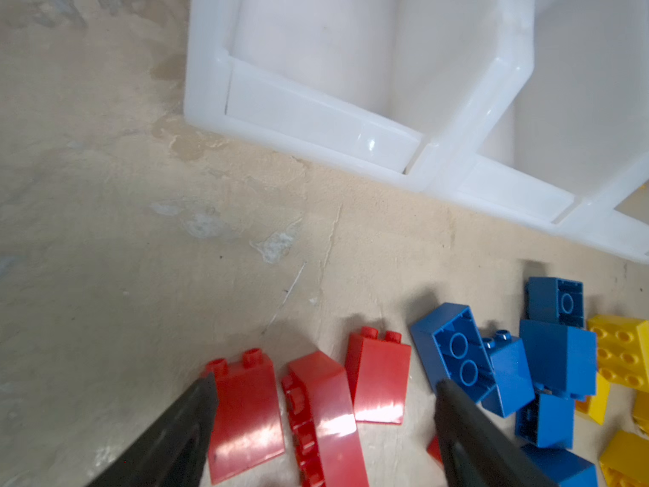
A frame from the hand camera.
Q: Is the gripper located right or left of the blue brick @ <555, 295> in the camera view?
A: left
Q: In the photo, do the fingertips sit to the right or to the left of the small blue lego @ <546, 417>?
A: left
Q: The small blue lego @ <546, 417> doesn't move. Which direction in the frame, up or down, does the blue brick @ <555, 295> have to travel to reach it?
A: down
